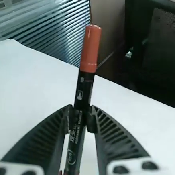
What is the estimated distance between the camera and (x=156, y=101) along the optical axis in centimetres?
49.4

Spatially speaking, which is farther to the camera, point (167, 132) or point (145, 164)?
point (167, 132)

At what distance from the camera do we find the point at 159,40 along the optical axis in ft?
2.18

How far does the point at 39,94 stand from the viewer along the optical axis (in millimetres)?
540

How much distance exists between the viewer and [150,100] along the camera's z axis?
0.50 m

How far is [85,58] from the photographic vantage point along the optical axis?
0.426 ft

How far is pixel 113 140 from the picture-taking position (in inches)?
3.94

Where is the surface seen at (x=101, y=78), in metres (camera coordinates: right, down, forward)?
(0.044, -0.029, 0.577)

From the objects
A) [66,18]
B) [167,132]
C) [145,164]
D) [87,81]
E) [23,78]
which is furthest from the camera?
[66,18]

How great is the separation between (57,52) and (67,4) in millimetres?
256

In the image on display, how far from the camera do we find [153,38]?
2.214ft

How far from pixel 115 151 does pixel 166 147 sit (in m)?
0.36

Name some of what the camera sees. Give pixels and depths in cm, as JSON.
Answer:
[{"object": "marker", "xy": [83, 95], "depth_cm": 13.6}]

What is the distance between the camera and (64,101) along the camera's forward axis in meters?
0.51

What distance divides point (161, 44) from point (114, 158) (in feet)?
2.18

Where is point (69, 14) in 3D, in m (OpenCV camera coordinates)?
(-0.096, -0.394, 0.986)

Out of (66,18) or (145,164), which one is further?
(66,18)

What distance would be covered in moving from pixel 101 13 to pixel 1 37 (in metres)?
0.59
